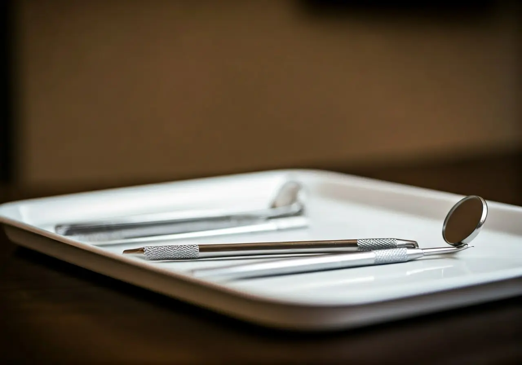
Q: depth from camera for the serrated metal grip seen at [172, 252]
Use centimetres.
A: Somewhere near 51.1 centimetres.
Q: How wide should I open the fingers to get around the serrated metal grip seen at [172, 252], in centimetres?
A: Roughly 0.7 centimetres.
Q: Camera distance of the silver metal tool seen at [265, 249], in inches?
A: 20.1 inches.
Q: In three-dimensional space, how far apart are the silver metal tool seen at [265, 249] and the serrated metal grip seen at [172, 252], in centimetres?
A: roughly 4.5 centimetres
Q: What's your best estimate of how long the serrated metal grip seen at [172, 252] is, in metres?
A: Around 0.027 metres long.
